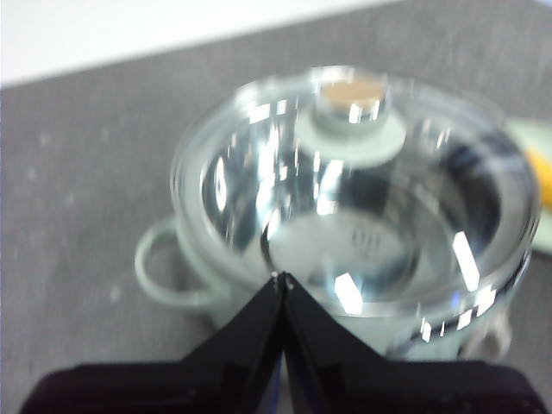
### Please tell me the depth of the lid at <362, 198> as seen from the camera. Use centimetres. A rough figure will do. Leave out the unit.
39

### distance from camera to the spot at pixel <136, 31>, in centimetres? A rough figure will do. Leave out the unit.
67

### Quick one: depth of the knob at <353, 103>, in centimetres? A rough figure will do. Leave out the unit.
22

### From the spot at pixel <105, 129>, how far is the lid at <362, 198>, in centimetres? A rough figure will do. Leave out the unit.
37

